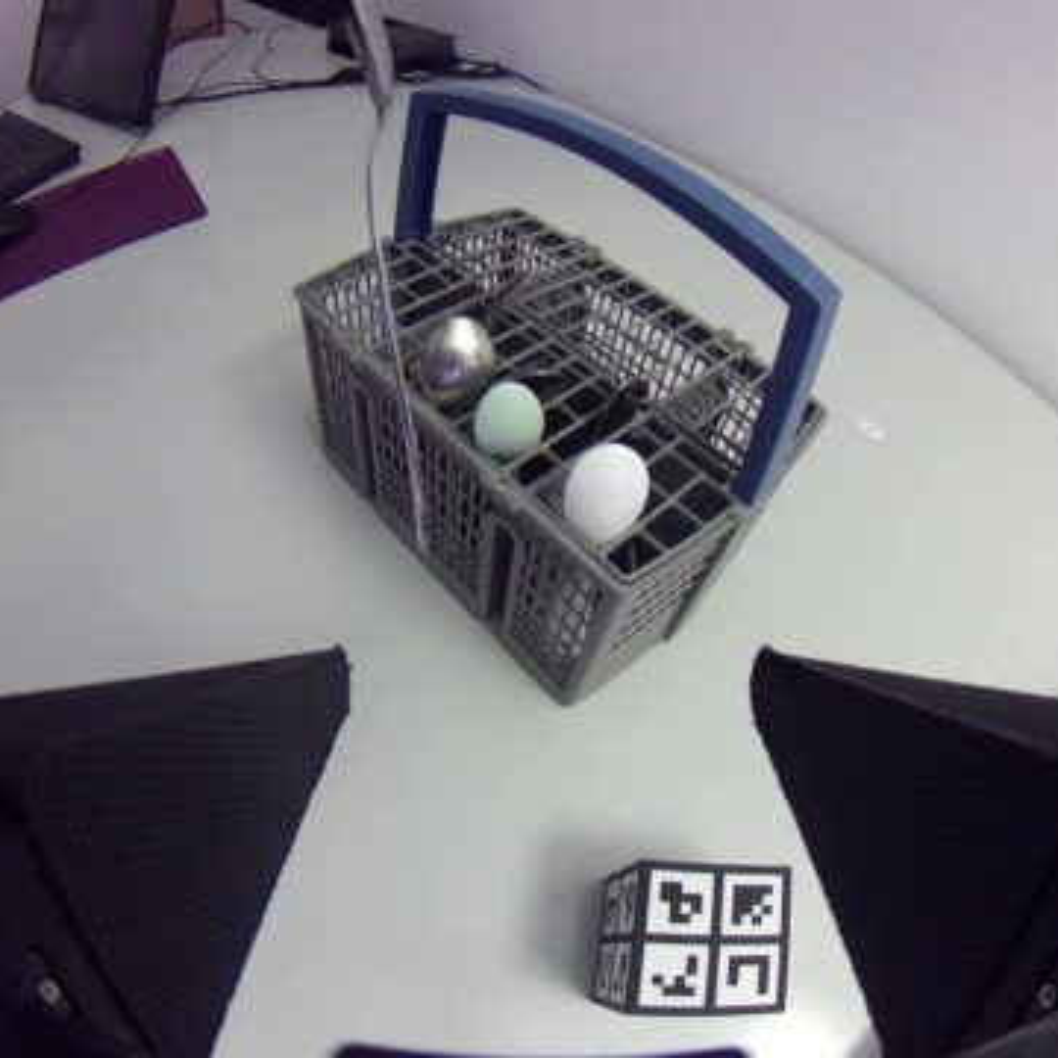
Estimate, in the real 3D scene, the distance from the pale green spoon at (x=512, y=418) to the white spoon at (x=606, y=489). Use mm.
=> Roughly 42 mm
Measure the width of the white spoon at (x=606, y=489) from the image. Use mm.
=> Roughly 32 mm
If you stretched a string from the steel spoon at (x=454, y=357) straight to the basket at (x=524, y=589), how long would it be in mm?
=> Roughly 98 mm
